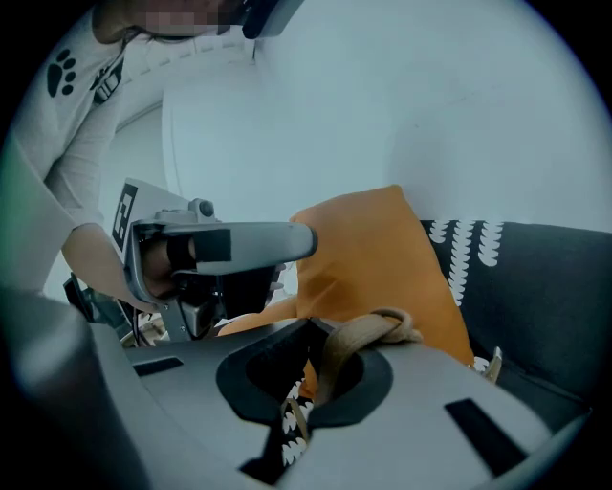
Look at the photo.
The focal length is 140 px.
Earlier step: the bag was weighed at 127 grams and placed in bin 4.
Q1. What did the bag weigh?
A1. The bag weighed 127 grams.

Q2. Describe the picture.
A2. A fisheye view shows a gripper at a tan strap, with an orange fabric item behind it, a person using another handheld device on the left, and dark patterned fabric on the right.

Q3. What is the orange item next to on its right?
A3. Dark fabric with a white pattern.

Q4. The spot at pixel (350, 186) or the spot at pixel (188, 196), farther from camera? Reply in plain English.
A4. the spot at pixel (188, 196)

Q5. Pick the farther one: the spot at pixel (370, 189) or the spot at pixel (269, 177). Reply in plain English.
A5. Looks like the spot at pixel (269, 177).

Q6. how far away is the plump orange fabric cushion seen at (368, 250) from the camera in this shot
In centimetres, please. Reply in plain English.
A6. Depth: 29.3 cm.

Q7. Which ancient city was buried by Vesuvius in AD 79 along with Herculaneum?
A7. Pompeii was buried by the eruption of Vesuvius in AD 79.

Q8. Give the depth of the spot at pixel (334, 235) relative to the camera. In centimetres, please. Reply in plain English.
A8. That's 33.4 cm.

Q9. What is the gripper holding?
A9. The gripper has a knotted tan strap between its jaws.

